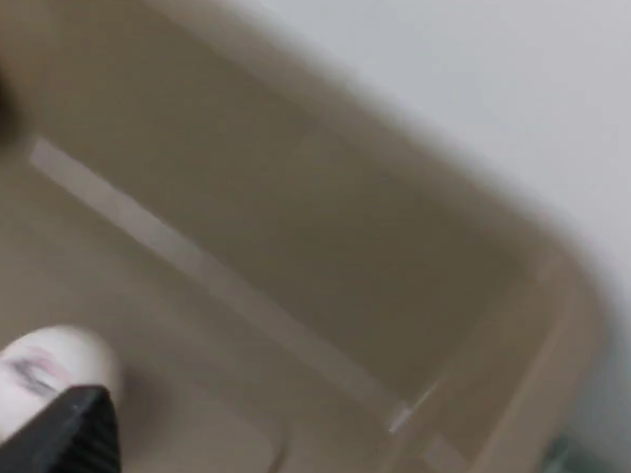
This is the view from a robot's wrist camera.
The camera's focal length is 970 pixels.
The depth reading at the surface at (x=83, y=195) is 0.348 m.
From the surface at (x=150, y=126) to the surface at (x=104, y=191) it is 0.029 m.
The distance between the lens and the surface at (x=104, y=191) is 0.351 m.
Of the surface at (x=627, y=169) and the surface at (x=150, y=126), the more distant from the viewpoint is the surface at (x=150, y=126).
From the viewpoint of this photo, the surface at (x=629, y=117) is 0.281 m away.
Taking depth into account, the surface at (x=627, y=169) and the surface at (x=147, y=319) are 0.163 m apart.
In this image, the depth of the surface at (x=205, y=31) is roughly 0.314 m.
